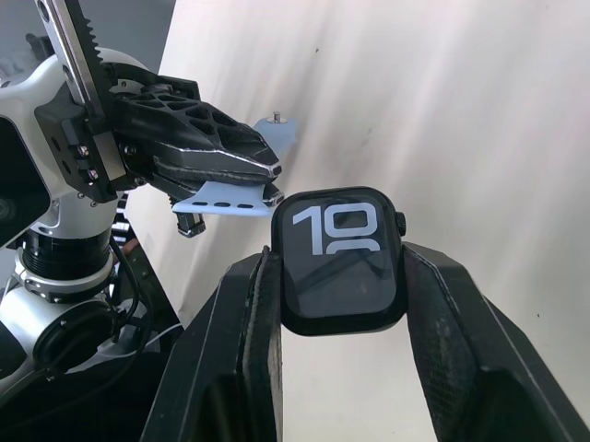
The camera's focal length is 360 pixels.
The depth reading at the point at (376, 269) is 9 cm.
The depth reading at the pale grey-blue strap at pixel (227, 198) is 12 cm.
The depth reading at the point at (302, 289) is 9 cm.
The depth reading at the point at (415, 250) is 9 cm.
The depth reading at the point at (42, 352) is 28 cm.
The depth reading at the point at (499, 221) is 14 cm.
